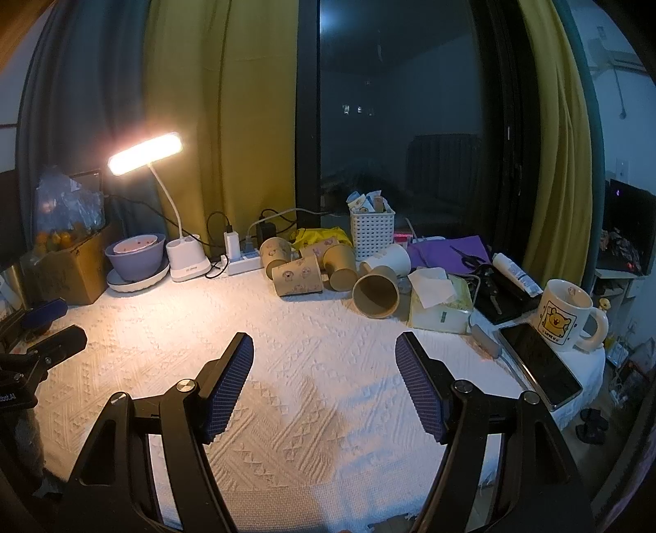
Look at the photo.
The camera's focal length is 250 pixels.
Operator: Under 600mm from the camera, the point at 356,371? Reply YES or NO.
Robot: YES
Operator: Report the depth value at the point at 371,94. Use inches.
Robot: Roughly 23.8in
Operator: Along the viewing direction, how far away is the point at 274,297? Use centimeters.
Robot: Roughly 45.7cm
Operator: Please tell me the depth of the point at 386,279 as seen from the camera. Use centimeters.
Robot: Roughly 40.0cm
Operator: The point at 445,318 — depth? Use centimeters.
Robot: Roughly 32.8cm
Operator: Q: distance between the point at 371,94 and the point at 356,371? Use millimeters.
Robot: Roughly 719mm
